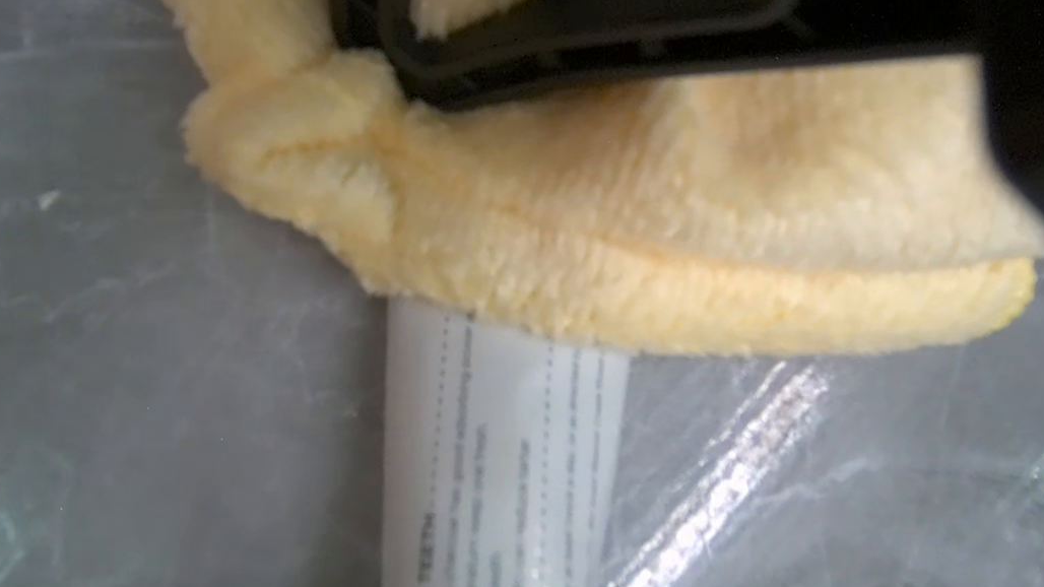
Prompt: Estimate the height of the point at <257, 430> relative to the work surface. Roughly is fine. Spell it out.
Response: Zero millimetres.

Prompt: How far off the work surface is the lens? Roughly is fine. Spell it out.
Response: One hundred eight millimetres.

